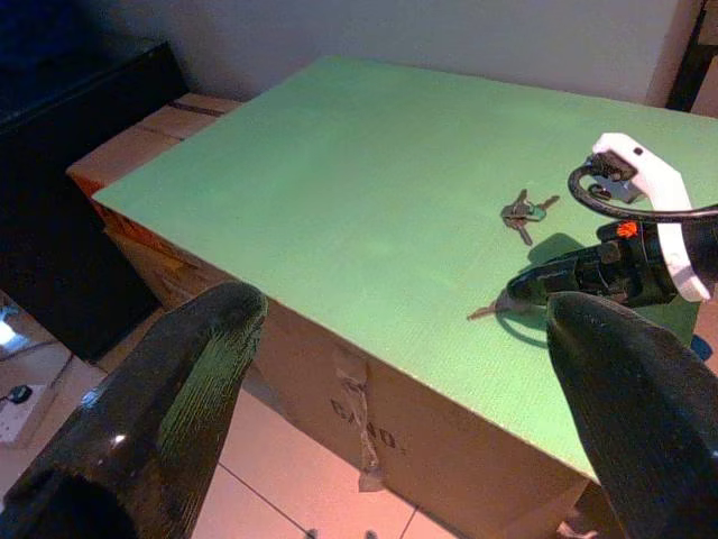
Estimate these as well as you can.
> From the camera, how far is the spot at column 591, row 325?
Close to 8.4 cm.
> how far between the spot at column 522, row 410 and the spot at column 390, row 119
Around 40.3 cm.
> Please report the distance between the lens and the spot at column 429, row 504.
70.3 cm from the camera.
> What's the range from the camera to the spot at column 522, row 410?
30.1 cm, roughly.
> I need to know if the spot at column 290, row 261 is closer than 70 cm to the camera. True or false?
True.
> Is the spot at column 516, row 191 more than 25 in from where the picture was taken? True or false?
False.
